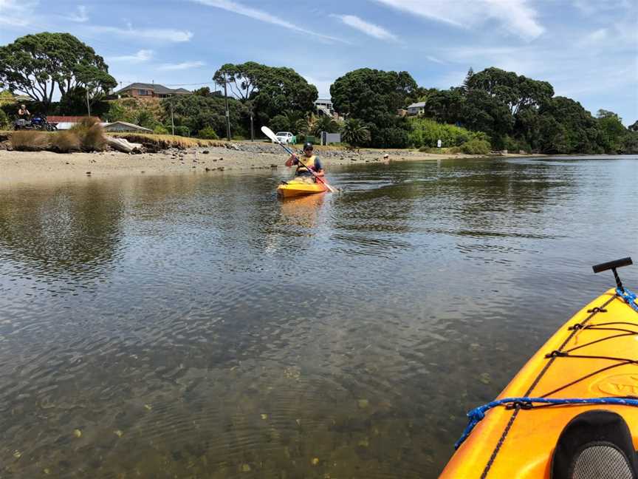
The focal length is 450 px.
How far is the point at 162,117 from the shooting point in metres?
73.9

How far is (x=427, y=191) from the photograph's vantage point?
21.0 metres

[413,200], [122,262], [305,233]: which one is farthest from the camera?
[413,200]

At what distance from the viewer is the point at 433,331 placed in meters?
5.16

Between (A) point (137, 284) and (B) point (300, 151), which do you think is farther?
(B) point (300, 151)

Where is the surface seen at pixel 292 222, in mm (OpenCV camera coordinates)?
(-744, -459, 12289)

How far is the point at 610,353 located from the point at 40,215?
45.2 feet

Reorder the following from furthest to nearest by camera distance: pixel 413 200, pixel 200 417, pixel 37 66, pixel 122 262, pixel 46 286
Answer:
pixel 37 66, pixel 413 200, pixel 122 262, pixel 46 286, pixel 200 417

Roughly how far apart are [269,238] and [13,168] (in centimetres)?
1964

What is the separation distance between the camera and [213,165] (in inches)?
1330

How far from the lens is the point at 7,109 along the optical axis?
200ft

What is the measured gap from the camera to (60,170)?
966 inches

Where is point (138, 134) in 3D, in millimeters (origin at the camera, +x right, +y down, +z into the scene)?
(-14301, -8277, 35250)

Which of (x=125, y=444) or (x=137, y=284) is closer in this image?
(x=125, y=444)

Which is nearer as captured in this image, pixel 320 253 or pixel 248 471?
pixel 248 471

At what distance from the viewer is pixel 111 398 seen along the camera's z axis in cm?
389

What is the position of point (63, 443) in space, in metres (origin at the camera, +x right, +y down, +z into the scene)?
(-1.91, 1.52, 3.33)

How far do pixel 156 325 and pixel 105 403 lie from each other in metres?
1.62

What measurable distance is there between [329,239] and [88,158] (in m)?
23.1

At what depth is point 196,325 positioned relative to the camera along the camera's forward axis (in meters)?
5.37

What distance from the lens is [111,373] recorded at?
4281 mm

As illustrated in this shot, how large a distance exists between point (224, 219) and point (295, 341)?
8404 millimetres

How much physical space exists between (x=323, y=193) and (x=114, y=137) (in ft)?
71.7
